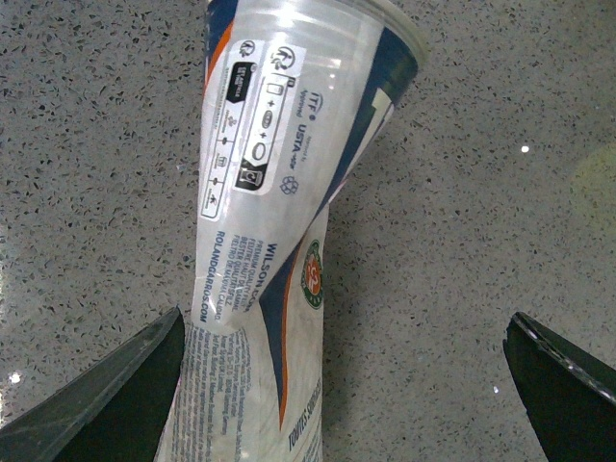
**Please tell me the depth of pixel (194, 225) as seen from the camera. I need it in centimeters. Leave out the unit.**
18.1

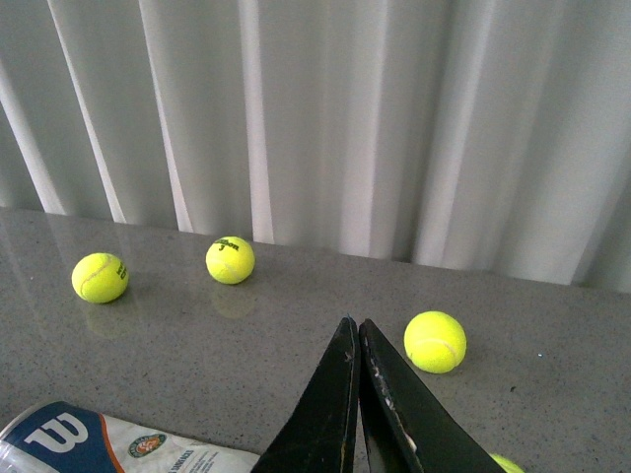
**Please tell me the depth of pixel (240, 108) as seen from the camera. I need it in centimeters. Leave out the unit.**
60.1

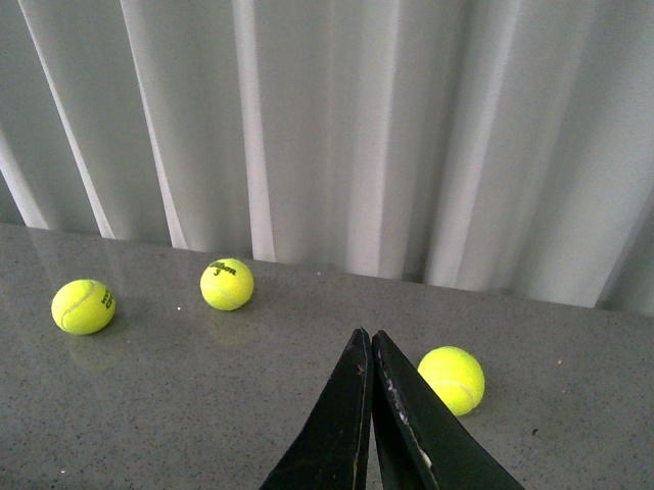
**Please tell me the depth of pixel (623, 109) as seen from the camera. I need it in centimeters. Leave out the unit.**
46.0

